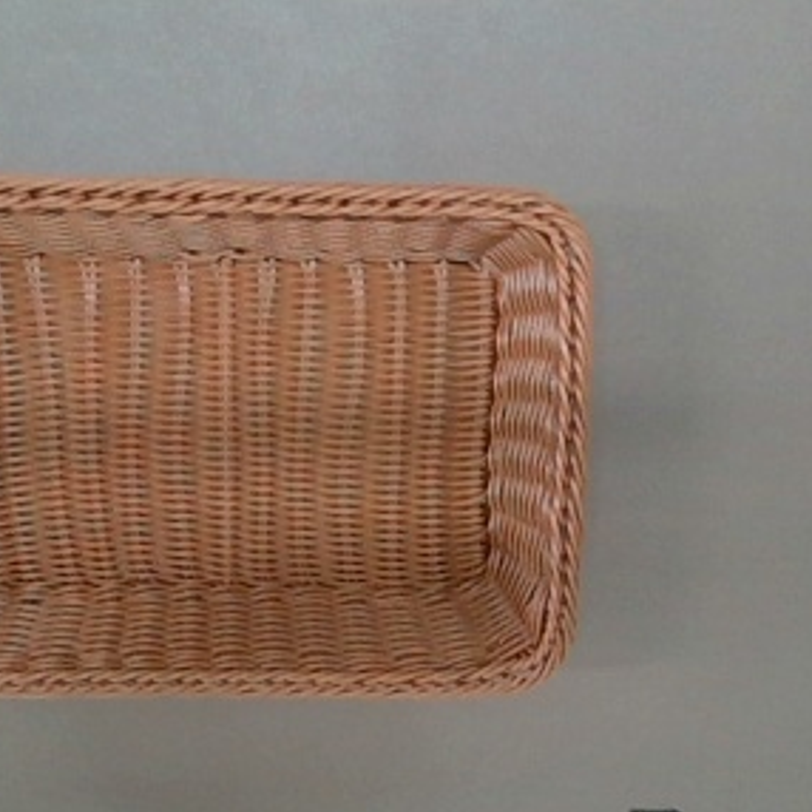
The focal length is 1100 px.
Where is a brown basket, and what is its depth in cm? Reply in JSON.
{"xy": [205, 197], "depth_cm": 48.5}
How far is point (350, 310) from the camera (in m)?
0.554
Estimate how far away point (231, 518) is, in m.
0.574
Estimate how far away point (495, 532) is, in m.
0.577
